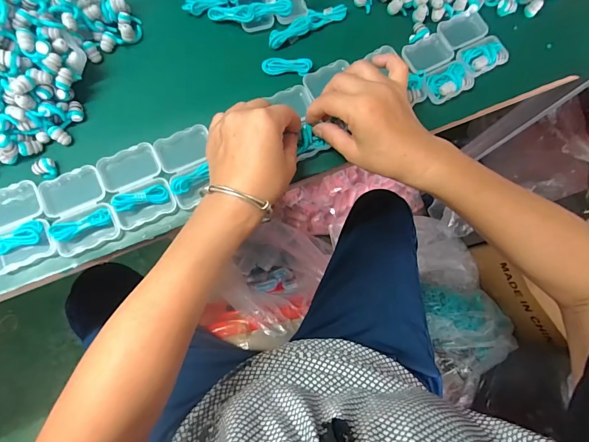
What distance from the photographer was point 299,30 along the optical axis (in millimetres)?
394

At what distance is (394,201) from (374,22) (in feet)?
0.987

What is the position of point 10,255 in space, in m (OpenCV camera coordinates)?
(-0.263, 0.032, 0.333)

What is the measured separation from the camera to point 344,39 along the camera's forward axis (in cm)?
45.7

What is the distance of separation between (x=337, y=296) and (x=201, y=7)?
409 millimetres

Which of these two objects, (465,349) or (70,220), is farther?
(465,349)

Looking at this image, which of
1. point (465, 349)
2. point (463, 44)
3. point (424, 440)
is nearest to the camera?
point (424, 440)

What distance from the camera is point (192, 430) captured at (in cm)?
38.3

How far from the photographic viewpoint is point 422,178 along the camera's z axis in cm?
31.0

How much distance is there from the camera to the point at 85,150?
14.38 inches

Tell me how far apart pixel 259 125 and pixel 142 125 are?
0.175m

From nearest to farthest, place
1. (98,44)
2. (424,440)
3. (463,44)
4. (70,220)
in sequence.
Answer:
(424,440) → (70,220) → (98,44) → (463,44)

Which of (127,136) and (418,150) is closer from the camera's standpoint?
(418,150)

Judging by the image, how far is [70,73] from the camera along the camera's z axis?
13.38 inches

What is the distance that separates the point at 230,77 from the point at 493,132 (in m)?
0.609

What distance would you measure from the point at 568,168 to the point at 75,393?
1.027m

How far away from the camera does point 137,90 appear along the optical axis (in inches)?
15.10

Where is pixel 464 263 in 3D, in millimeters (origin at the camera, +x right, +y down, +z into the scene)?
(511, 128, 1081)

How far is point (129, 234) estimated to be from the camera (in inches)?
13.54

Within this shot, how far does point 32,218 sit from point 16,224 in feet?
0.049

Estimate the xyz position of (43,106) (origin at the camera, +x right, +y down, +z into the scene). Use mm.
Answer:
(-234, -106, 334)

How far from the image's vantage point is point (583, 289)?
286 millimetres

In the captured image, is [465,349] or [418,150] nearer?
[418,150]
